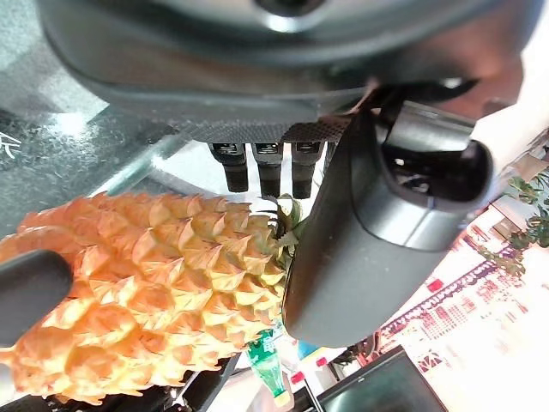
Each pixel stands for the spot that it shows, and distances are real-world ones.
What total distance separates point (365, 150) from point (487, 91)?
25mm

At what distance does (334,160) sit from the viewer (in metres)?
0.07

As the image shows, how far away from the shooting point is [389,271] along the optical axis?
6.2 centimetres

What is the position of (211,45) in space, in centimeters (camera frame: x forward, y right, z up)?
(4.3, -1.2, 2.9)

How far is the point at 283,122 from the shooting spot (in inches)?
2.53

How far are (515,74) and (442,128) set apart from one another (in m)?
0.01

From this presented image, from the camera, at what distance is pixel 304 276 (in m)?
0.08

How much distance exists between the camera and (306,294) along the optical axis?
3.26 inches

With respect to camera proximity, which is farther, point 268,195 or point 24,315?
point 268,195

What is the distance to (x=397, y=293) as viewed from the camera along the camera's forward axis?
6.7 centimetres

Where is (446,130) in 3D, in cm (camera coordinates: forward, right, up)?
(5.3, 3.4, 1.8)

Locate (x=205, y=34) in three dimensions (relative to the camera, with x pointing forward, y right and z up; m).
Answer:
(0.041, -0.013, 0.029)

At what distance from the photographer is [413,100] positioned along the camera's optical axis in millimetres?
52

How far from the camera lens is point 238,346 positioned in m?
0.14

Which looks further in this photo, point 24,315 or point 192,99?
point 24,315

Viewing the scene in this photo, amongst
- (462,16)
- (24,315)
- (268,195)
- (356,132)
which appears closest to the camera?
(462,16)

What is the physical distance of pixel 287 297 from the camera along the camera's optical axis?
0.333ft

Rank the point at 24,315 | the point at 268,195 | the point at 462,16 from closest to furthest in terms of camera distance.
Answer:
the point at 462,16 < the point at 24,315 < the point at 268,195

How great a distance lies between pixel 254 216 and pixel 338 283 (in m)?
0.09

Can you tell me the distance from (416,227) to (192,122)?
0.06 metres

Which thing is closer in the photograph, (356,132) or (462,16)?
(462,16)
